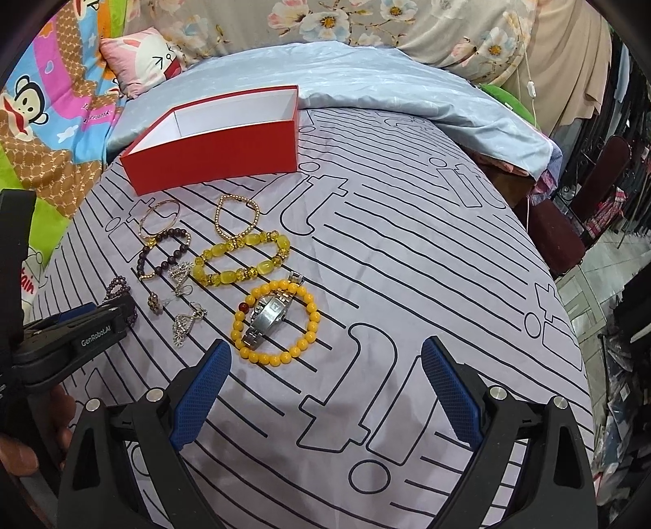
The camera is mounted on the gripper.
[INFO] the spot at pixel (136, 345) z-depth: 16 centimetres.
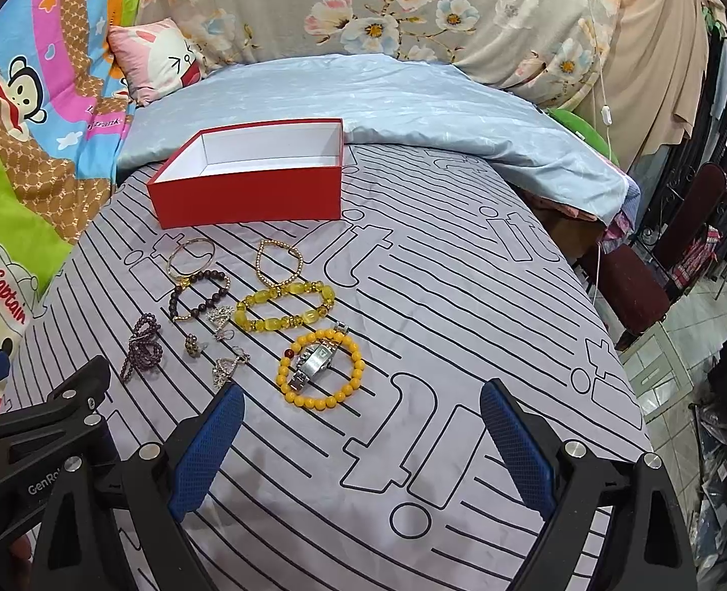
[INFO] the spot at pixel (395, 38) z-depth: 90 centimetres.
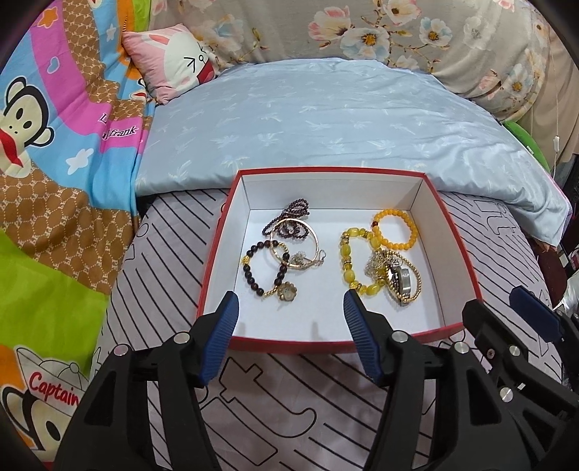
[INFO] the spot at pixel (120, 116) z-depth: 37 centimetres.
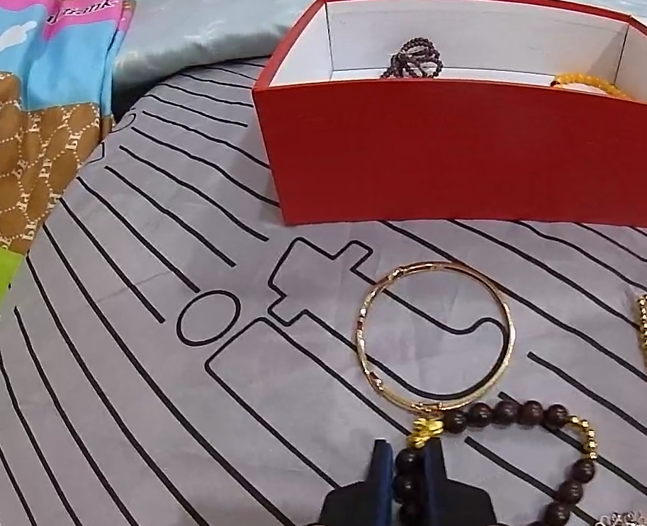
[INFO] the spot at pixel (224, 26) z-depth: 33 centimetres.
